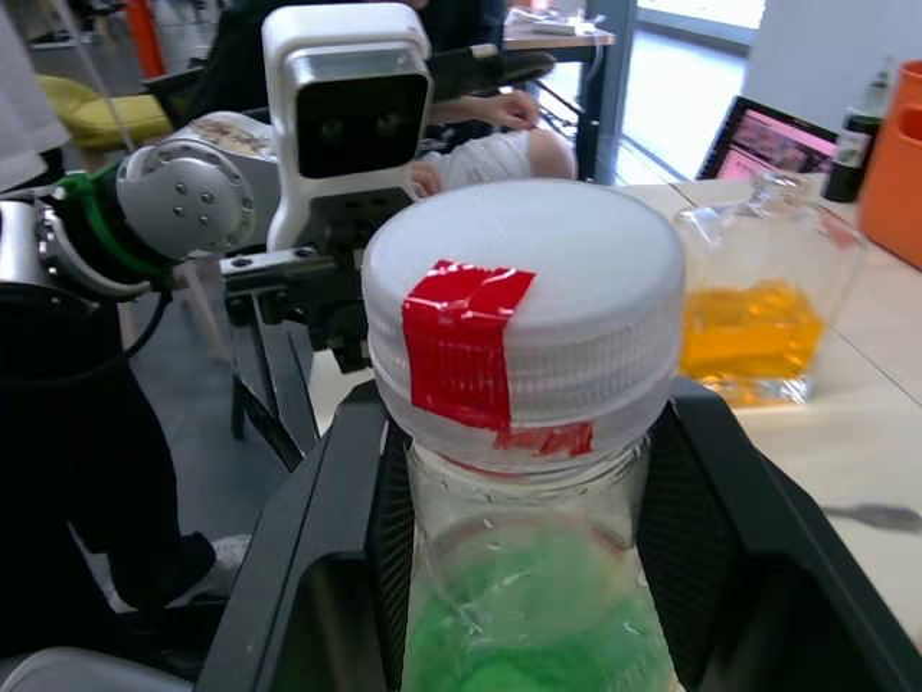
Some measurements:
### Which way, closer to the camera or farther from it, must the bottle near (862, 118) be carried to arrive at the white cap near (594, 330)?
closer

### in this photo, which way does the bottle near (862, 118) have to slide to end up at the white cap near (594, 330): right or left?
left

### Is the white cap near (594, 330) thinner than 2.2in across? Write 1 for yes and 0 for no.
1

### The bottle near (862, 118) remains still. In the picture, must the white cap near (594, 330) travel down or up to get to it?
up

